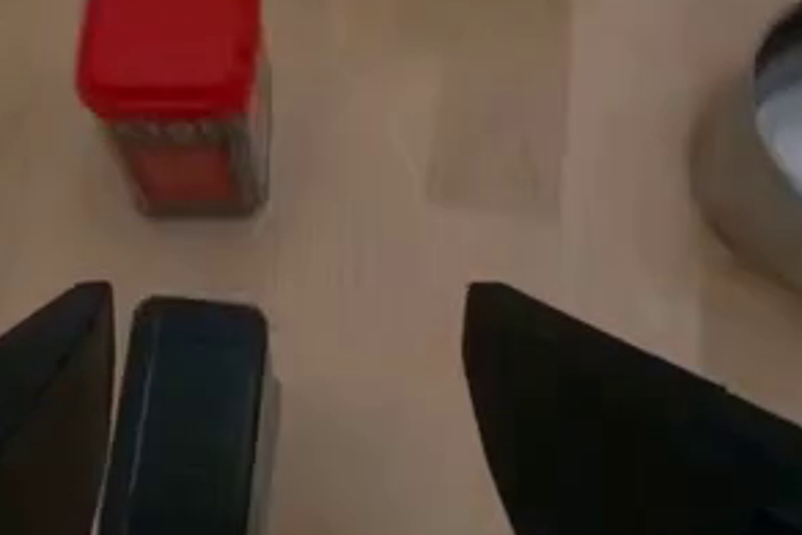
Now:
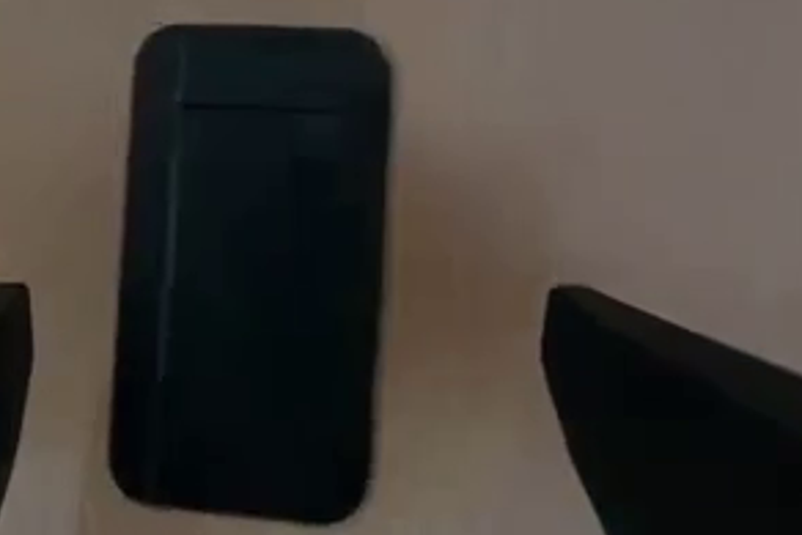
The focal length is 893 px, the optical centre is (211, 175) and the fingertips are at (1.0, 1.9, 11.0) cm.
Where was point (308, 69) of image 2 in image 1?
[227, 323]
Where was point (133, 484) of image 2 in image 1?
out of view
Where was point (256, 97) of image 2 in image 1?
[199, 333]
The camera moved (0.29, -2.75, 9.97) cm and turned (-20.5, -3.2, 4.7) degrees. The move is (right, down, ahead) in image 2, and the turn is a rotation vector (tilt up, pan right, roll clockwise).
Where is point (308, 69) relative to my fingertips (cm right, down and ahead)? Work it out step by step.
In image 1: (227, 323)
Lens distortion: small
Without the rotation = (227, 323) rotated by (20.5, 3.2, -4.7) degrees = (277, -4)
Disparity in y = -4 − 69 = -73 px
Pixels from centre = -4 − 175 = -179 px
Depth = (focal length × move down − pixels from centre × move ahead) / disparity = (893 × (-2.75) − (-179) × 9.97) / (-73) = (-2455.75 − (-1784.63)) / (-73) = -671.12 / (-73) = 9.2 cm
Right of the camera = (x − centre x) × depth / focal length = (308 − 211) × 9.2 / 893 = 1.0 cm
Down from the camera = (y − centre y) × depth / focal length = (69 − 175) × 9.2 / 893 = -1.1 cm
From the fingertips = (right, down, depth) − fingertips = (1.0, -1.1, 9.2) − (1.0, 1.9, 11.0) = (0.0, -3.0, -1.8) cm
If I closed now, would that point be between the fingertips? no
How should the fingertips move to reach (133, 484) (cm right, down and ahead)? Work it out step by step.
In image 1: out of view, so can't triangulate
Depth by eye ≈ 10.0 cm
Right of the camera = (x − centre x) × depth / focal length = (133 − 211) × 10.0 / 893 = -0.9 cm
Down from the camera = (y − centre y) × depth / focal length = (484 − 175) × 10.0 / 893 = 3.5 cm
From the fingertips = (right, down, depth) − fingertips = (-0.9, 3.5, 10.0) − (1.0, 1.9, 11.0) = (-1.9, 1.6, -1.0) cm
If I closed now, would that point be between the fingertips? maybe
